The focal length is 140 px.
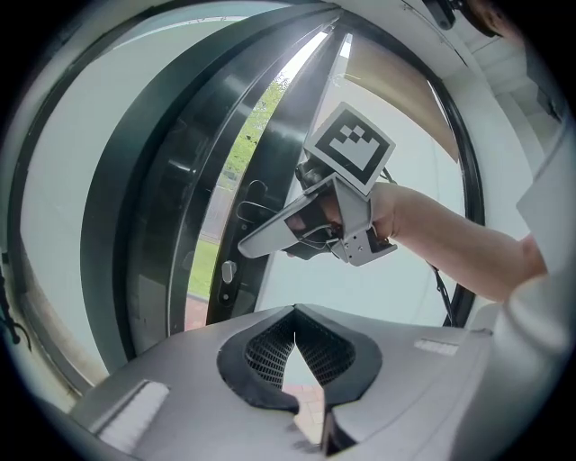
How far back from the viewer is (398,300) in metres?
0.529

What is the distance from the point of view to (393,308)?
20.84 inches

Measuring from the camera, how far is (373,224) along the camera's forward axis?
134 mm

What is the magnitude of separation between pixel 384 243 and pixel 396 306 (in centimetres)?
68.1

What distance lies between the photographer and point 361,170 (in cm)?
9.5

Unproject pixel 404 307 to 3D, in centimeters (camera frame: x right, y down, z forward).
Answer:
(54.6, 36.9, 47.9)

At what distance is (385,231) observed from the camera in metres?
0.132

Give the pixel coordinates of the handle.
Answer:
(247,212)

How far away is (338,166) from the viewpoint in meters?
0.096

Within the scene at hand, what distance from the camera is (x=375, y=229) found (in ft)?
0.447

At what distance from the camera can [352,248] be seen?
0.438 ft

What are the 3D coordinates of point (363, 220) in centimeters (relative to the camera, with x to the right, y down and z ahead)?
(6.2, -0.9, 10.7)
